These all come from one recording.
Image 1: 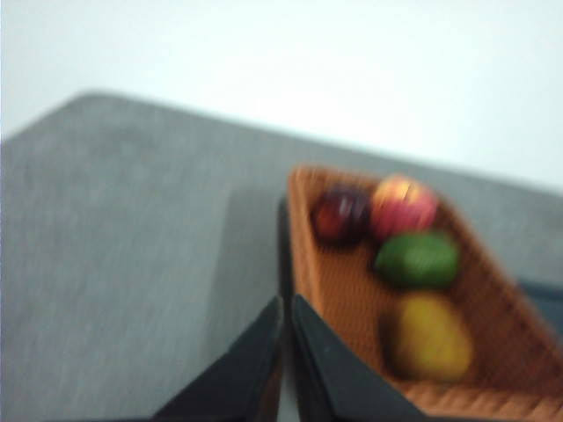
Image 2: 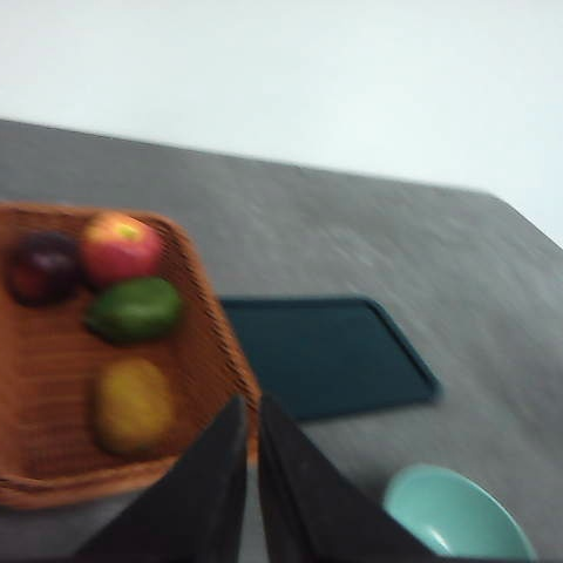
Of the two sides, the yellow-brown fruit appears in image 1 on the right.
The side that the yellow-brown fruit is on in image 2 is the left.
